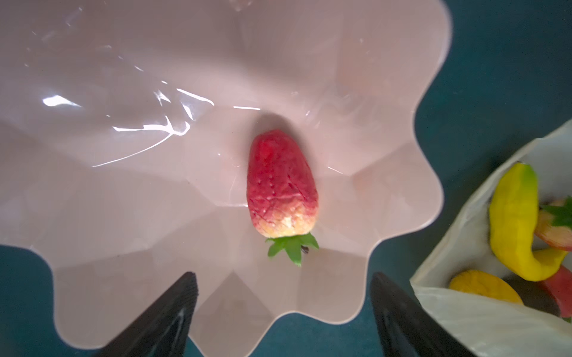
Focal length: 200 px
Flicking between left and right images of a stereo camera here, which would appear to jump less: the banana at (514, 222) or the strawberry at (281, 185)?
the banana
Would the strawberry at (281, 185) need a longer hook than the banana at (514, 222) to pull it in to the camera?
no
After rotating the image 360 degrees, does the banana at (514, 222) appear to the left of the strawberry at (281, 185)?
no
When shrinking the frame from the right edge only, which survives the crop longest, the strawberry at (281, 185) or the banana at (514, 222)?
the strawberry
